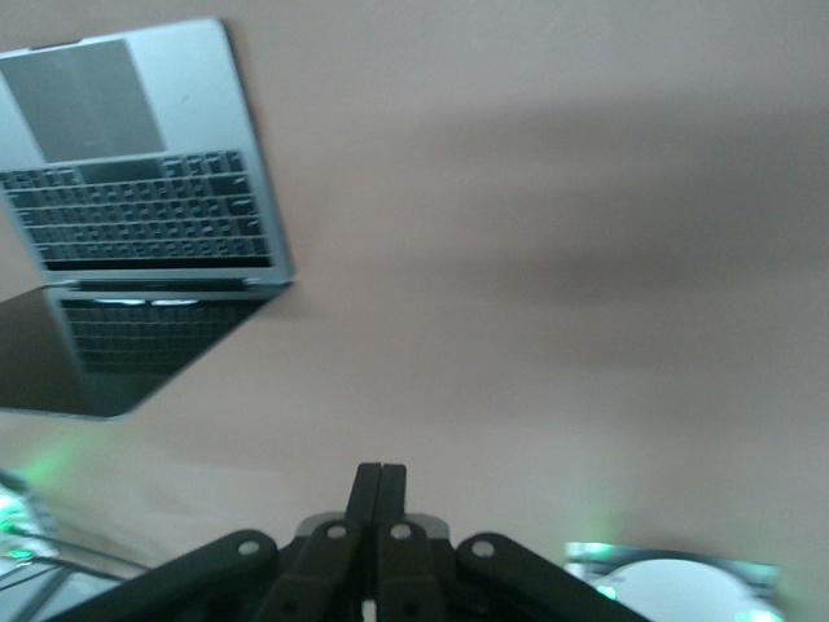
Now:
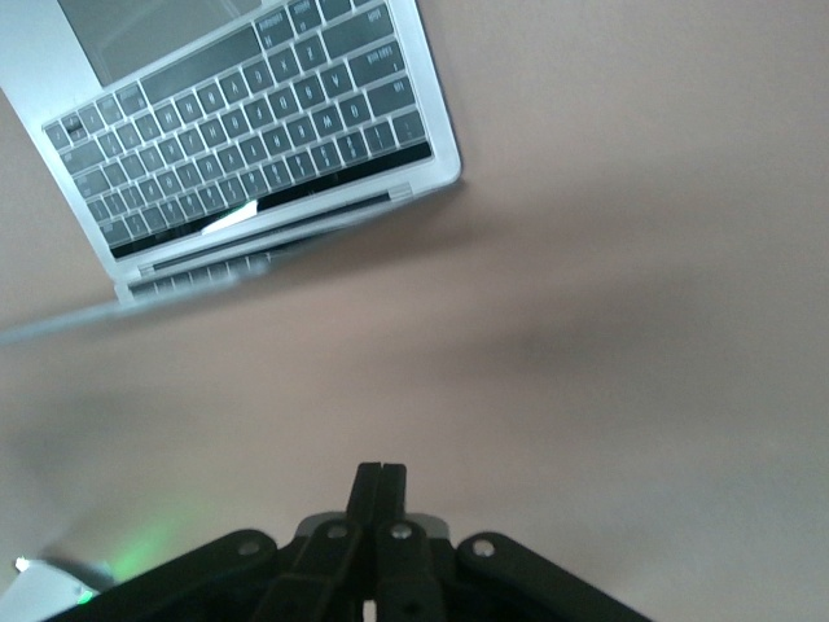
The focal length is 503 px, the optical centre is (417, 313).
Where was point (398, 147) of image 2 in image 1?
[252, 255]
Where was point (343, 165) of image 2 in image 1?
[217, 255]
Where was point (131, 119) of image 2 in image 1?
[68, 187]
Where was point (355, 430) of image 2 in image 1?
[220, 411]
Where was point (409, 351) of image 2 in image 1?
[258, 370]
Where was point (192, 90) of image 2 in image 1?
[116, 184]
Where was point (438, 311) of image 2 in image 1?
[277, 351]
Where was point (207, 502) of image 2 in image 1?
[110, 439]
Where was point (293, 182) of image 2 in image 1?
[183, 256]
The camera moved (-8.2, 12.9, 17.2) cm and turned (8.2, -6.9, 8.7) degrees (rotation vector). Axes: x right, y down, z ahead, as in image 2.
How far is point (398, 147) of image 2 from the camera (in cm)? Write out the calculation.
Match in image 1: (252, 255)
Lens distortion: small
Without the rotation = (252, 255) rotated by (-8.2, 6.9, -8.7) degrees = (316, 348)
Shift in y = 348 - 147 = 201 px
Pixels from centre = 348 - 313 = 35 px
Depth = (focal length * move down - pixels from centre * move ahead) / shift = (503 * 12.9 - 35 * 17.2) / 201 = (6488.7 - 602) / 201 = 5886.7 / 201 = 29.3 cm
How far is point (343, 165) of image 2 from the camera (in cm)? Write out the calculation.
Match in image 1: (217, 255)
Lens distortion: small
Without the rotation = (217, 255) rotated by (-8.2, 6.9, -8.7) degrees = (284, 353)
Shift in y = 353 - 165 = 188 px
Pixels from centre = 353 - 313 = 40 px
Depth = (focal length * move down - pixels from centre * move ahead) / shift = (503 * 12.9 - 40 * 17.2) / 188 = (6488.7 - 688) / 188 = 5800.7 / 188 = 30.9 cm
